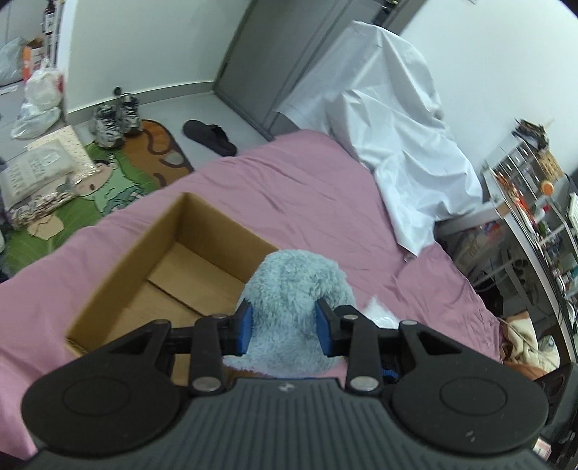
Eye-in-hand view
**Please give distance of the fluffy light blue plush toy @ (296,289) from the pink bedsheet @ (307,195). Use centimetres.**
The distance is about 38.6cm.

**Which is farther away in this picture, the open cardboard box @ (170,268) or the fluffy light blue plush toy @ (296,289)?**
Probably the open cardboard box.

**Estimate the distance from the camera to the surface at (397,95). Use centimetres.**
Looks like 71.9cm.

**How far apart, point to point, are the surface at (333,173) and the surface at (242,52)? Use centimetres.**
115.0cm

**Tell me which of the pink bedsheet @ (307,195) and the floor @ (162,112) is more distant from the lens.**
The floor is further.

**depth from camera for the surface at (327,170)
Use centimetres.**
It's about 59.0cm away.

